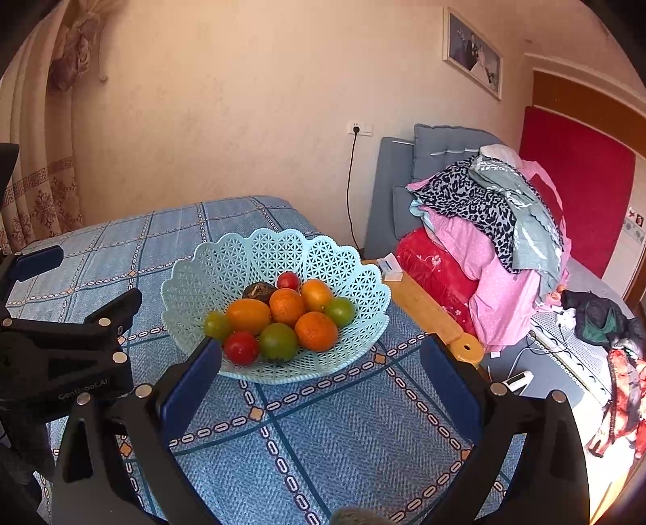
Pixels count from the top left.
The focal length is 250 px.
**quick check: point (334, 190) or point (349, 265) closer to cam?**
point (349, 265)

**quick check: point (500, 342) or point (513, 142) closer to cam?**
point (500, 342)

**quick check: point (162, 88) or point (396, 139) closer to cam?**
point (162, 88)

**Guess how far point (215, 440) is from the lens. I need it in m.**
0.145

